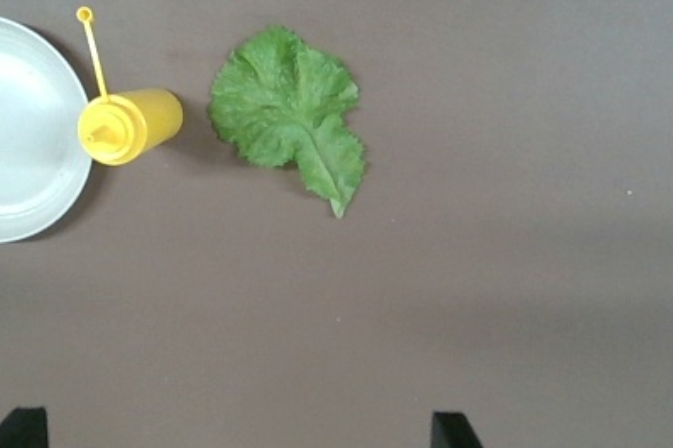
Tap the green lettuce leaf @ (289, 110) on its right side, camera view. Does the green lettuce leaf @ (289, 110) end up closer or farther, relative to the tipped yellow squeeze bottle @ (132, 125)?
Answer:
closer
After a 180-degree roll of the camera about its lens axis, is the tipped yellow squeeze bottle @ (132, 125) pictured to the right or left of the green lettuce leaf @ (289, 110)?
Answer:
right
